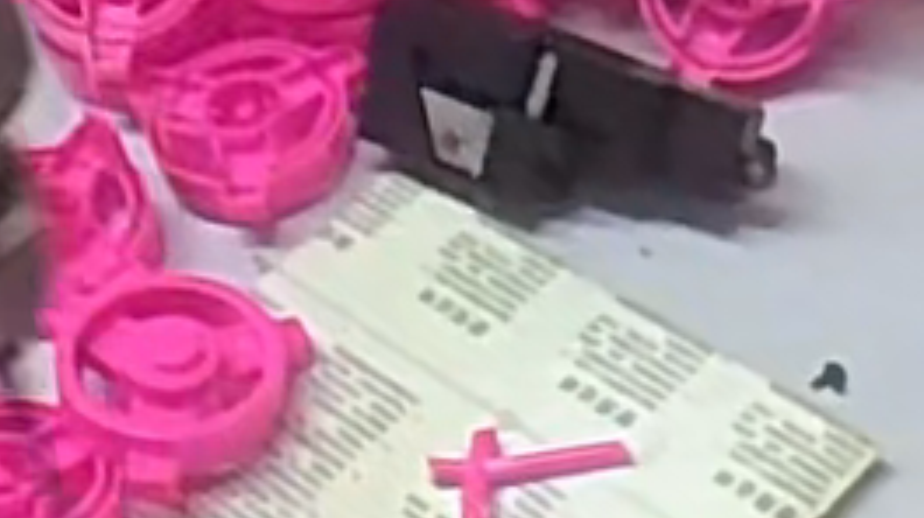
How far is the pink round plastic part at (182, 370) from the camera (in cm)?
44.3
